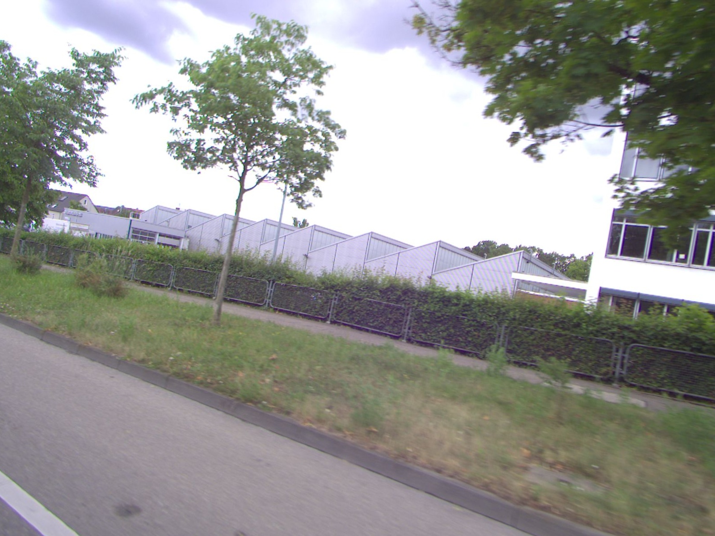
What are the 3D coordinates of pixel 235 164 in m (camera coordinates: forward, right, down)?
(7.60, -2.04, -1.68)

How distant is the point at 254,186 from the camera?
809 cm

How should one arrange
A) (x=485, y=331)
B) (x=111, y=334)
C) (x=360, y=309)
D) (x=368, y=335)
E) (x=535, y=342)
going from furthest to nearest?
(x=360, y=309) > (x=368, y=335) > (x=485, y=331) > (x=535, y=342) > (x=111, y=334)

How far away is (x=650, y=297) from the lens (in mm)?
19310

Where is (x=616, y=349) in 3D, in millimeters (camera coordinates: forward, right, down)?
(8802, 5361, 1624)

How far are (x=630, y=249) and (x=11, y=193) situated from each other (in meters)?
38.3

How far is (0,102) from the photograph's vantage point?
11.5m

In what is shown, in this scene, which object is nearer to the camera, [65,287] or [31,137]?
[65,287]

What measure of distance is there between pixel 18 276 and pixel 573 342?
13.1 metres

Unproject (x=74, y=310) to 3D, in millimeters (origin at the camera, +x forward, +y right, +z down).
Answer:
(8348, -5146, 750)

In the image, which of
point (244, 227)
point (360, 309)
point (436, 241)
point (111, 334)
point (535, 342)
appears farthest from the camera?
point (244, 227)

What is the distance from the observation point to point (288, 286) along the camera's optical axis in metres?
14.1

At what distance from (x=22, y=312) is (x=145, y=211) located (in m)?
80.0

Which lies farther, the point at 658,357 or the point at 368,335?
the point at 368,335

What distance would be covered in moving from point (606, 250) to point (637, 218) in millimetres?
16292

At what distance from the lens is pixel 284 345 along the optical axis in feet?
23.3

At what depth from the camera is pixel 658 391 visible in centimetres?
837

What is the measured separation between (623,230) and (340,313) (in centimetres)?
1552

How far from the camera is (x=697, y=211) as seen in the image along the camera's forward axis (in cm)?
483

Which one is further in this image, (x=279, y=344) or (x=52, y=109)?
(x=52, y=109)

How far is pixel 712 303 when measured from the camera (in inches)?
714

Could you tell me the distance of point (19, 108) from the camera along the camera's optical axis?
12.2 metres

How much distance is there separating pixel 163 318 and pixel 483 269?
129 feet
